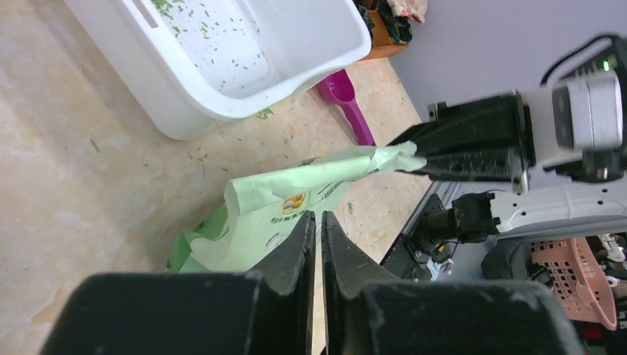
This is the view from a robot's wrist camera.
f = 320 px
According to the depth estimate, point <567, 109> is 20.4 centimeters from the camera.
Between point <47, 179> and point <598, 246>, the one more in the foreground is point <47, 179>.
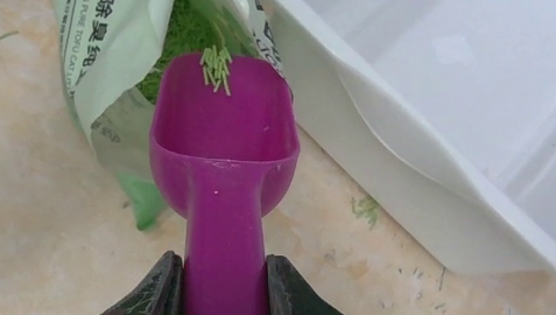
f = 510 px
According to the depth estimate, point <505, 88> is 52.5 centimeters from the camera.
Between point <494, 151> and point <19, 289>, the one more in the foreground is point <19, 289>.
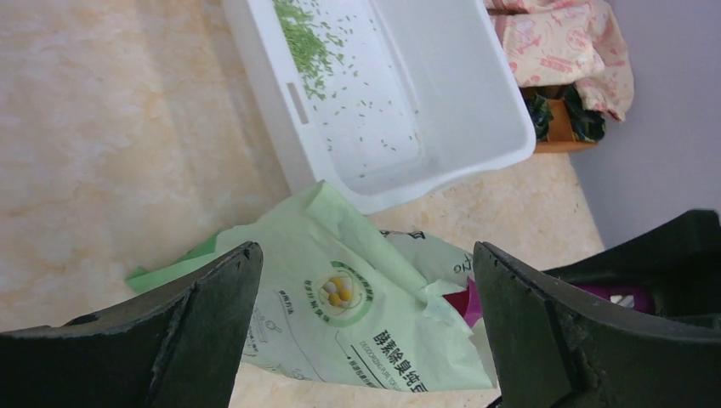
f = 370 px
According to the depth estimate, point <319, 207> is 21.7 centimeters from the camera.
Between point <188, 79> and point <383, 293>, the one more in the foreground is point <383, 293>.
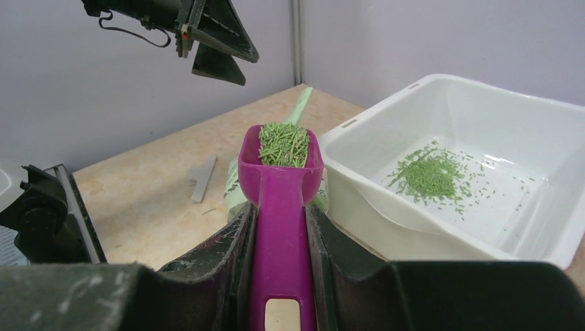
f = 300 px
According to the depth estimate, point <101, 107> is 69.8 centimeters from the camera.
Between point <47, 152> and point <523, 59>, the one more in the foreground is point <523, 59>.
